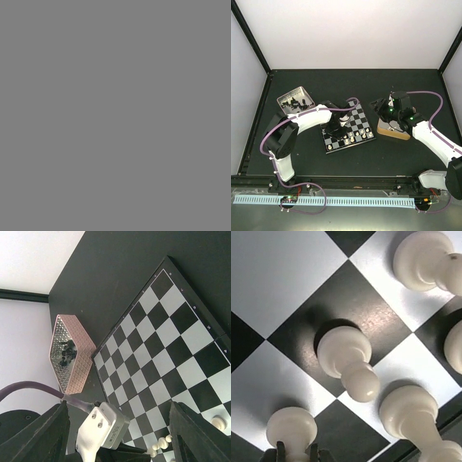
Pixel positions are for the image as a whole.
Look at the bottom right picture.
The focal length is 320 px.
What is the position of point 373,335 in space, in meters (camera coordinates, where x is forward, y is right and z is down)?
(0.099, 0.008, -0.003)

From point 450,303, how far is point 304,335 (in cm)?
4.5

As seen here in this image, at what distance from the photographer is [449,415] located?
12.5 cm

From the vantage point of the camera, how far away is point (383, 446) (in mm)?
122

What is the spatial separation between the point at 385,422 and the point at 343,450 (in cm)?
2.0

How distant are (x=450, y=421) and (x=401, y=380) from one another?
3.2 centimetres

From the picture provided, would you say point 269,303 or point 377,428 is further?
point 377,428

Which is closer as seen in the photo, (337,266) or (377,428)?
(337,266)

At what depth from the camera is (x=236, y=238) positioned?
7.6 centimetres

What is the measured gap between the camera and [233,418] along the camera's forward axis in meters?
0.10

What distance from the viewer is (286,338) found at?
92mm

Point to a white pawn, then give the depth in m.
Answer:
[289,428], 0.096 m

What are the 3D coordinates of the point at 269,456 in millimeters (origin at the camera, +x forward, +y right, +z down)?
(80, -20, 28)

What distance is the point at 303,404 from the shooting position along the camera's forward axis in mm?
103

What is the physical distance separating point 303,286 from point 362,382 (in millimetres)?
30

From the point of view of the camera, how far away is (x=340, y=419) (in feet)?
0.36

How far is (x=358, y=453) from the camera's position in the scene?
0.393ft
